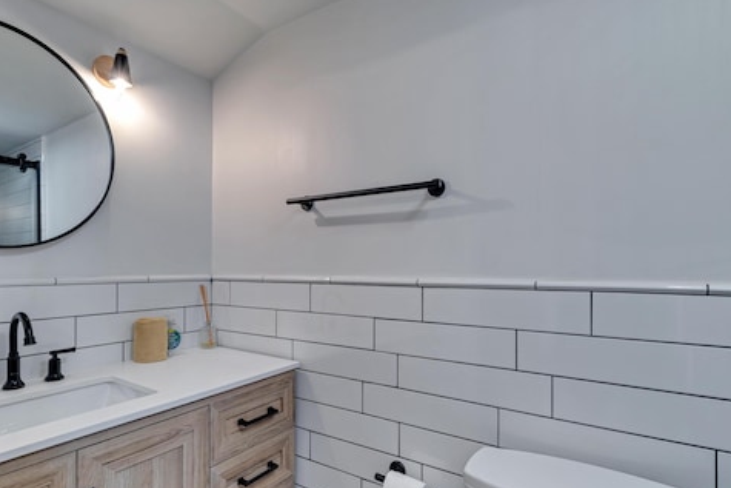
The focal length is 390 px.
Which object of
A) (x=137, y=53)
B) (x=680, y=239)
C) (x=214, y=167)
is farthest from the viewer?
(x=214, y=167)

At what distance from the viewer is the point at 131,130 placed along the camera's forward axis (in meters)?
1.39

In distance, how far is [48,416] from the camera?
990mm

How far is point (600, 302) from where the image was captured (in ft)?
3.26

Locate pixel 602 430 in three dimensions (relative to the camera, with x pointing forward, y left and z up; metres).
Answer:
(0.98, -0.55, -0.44)

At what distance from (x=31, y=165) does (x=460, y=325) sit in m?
1.39

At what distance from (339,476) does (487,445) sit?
1.72 feet

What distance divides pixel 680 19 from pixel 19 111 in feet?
5.71

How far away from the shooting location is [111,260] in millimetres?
1304

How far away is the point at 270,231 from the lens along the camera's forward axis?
151cm

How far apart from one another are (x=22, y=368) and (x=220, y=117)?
1189 mm

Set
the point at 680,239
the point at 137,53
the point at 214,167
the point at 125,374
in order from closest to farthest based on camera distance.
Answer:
the point at 680,239 < the point at 125,374 < the point at 137,53 < the point at 214,167

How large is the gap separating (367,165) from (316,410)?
0.87 meters

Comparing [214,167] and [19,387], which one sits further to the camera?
[214,167]

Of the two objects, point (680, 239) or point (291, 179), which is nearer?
point (680, 239)

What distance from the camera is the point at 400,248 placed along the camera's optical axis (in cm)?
125

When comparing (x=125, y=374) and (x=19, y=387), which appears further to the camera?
(x=125, y=374)

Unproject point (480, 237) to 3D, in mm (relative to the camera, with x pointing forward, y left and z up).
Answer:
(1138, -308, 13)

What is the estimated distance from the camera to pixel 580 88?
106 cm

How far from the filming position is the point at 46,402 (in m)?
0.99

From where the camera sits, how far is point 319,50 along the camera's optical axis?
4.75ft

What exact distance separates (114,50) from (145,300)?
0.92 meters

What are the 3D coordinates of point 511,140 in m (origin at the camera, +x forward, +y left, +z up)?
(1.12, -0.38, 0.27)
